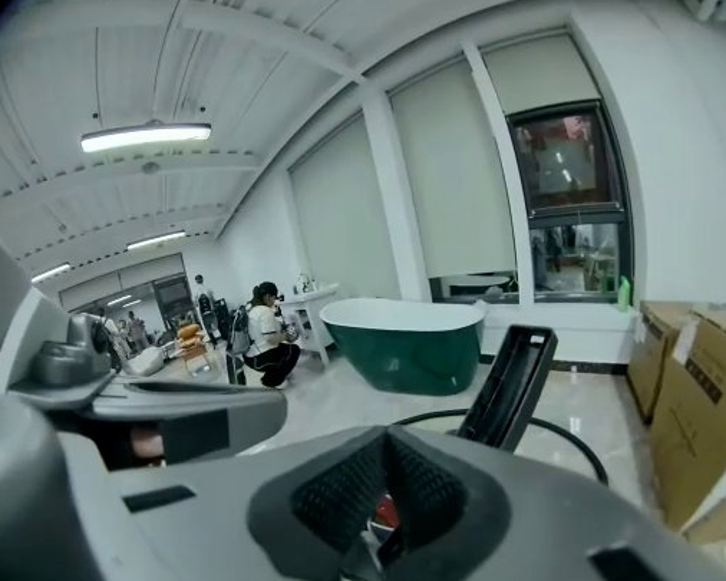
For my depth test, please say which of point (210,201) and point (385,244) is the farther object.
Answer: point (210,201)
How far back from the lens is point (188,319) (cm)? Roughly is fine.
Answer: 443
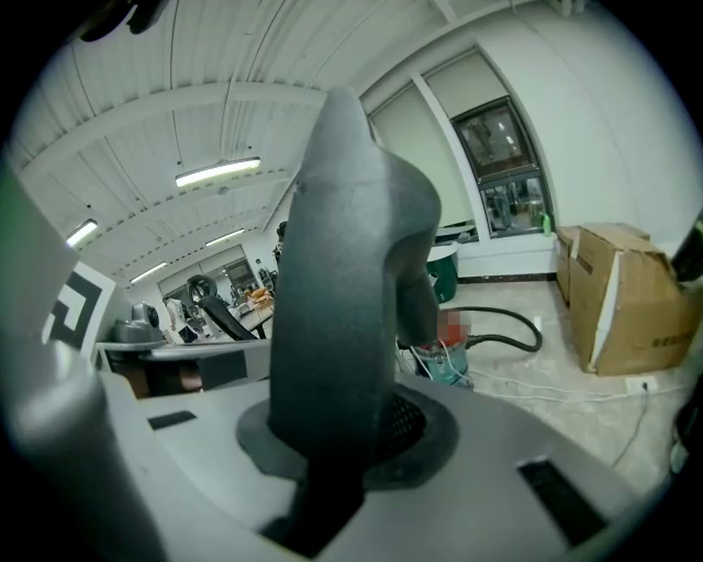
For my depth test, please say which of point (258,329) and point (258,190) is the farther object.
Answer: point (258,190)
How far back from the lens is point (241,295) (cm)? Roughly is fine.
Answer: 484
